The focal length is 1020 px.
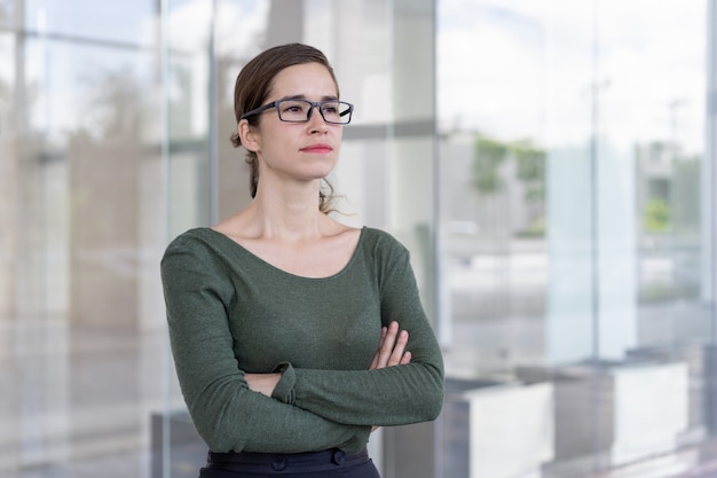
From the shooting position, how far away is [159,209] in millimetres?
5297

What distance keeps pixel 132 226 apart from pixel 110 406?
3.02 ft

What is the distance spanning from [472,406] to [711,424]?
2.49m

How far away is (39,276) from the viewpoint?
4824 millimetres

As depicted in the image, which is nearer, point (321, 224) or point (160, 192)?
point (321, 224)

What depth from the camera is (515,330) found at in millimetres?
6621

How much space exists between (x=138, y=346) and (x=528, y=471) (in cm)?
228

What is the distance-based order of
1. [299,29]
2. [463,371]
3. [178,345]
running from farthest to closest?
[463,371], [299,29], [178,345]

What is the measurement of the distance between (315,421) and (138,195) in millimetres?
3531

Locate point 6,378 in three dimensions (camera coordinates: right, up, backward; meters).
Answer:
(-1.60, -0.64, -4.65)

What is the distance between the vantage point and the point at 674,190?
7195mm

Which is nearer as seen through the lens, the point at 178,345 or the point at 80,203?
the point at 178,345

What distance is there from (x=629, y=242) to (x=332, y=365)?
17.2 ft

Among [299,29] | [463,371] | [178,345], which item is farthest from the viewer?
[463,371]

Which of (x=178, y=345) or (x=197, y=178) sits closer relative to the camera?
(x=178, y=345)

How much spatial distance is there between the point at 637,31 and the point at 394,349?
207 inches

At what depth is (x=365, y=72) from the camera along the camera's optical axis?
487cm

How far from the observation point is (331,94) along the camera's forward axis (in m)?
2.04

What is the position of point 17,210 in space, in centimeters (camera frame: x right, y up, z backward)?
(-156, 13, -468)

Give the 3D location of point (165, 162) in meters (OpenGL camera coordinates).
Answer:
(-0.92, 0.36, -4.86)

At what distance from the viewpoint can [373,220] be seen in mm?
5168

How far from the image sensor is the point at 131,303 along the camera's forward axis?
529cm

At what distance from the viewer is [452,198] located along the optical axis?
6324 mm
